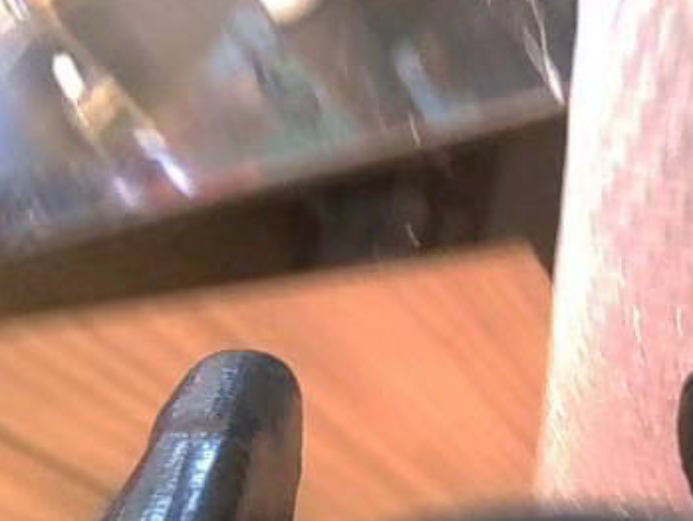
1. Compared with point column 632, row 327, is point column 171, row 414 closer to the camera?
1) No 2) Yes
2
2. Compared with point column 237, row 488, is point column 620, row 166 closer to the camera?
1) No 2) Yes
1
3. Compared with point column 177, row 492, is point column 612, row 366 closer to the camera?
1) Yes 2) No
2
4. How far does point column 644, row 265 lie from the point of view of this shot?
1) 122.8cm 2) 65.1cm 3) 34.5cm 4) 18.3cm
4
5. If I drew a straight line from point column 632, row 327 to point column 612, row 366, how long would it be, in centimetres?
2.1cm
6. Quick check: how far is point column 171, row 414 from point column 177, row 492, in centimetres?
1.5cm
